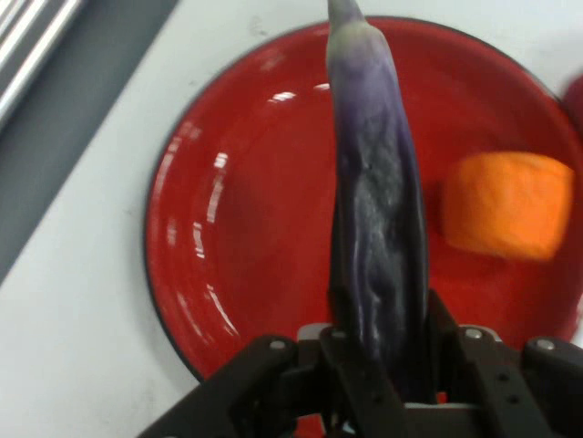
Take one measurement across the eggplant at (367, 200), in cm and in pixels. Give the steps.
Actual span: about 2.6 cm
Endpoints: (336, 201), (422, 199)
Apparent span = sqrt((422 - 336)^2 + (201 - 199)^2) = 86 px
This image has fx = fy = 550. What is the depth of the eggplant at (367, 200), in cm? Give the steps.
Distance from the camera = focal length * actual span / apparent span = 550 * 2.6 / 86 = 16.6 cm
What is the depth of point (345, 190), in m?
0.169
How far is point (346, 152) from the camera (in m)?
0.172
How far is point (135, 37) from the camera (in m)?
0.374
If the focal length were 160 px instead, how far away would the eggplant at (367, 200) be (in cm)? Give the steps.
Distance from the camera = focal length * actual span / apparent span = 160 * 2.6 / 86 = 4.8 cm
